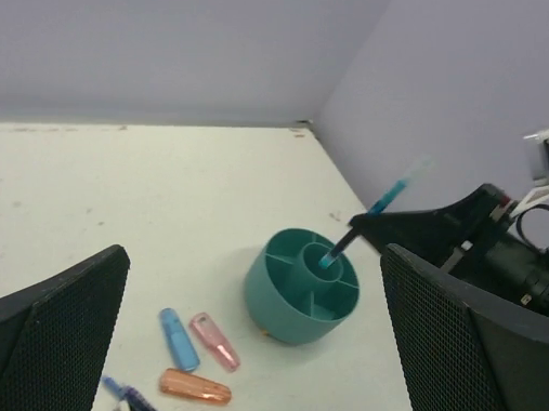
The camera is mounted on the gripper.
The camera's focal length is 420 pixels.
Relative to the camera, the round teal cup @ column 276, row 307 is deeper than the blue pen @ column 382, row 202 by 14 centimeters.
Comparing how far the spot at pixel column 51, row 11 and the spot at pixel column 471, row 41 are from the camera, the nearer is the spot at pixel column 51, row 11.
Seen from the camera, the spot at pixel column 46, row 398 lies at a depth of 10 centimeters.
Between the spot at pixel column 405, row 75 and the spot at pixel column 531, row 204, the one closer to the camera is the spot at pixel column 531, row 204.
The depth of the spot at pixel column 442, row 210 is 35 centimeters.
